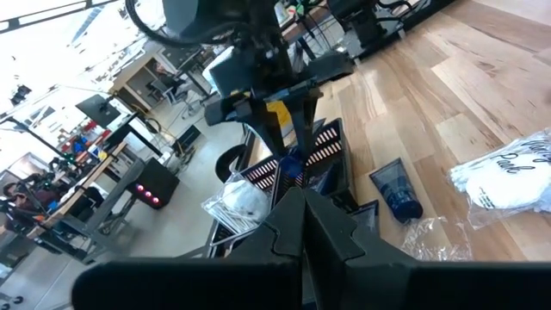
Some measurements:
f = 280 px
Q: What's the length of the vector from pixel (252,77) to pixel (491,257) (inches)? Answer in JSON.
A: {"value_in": 10.8}
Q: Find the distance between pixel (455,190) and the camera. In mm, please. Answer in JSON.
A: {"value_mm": 290}
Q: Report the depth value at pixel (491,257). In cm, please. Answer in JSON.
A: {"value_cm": 23.2}
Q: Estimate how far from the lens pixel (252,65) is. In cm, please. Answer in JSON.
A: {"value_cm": 28.9}
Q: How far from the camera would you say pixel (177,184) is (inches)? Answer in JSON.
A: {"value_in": 151.1}
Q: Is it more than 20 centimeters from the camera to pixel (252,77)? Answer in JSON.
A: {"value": true}
